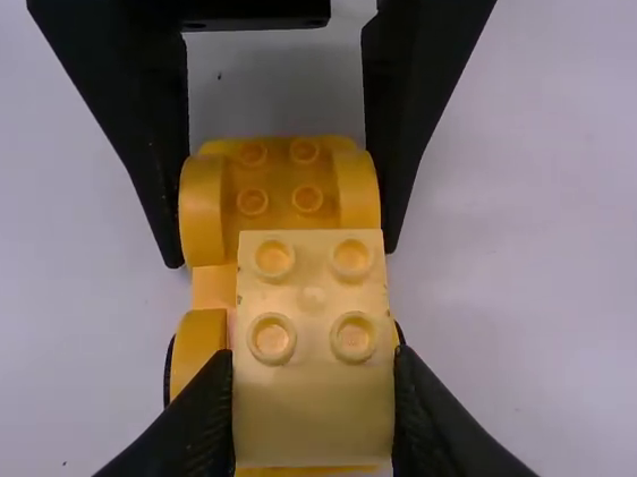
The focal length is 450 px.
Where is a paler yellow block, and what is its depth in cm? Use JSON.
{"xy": [314, 343], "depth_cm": 9.0}
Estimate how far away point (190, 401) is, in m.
0.069
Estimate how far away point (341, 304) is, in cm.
9.3
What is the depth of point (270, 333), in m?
0.090
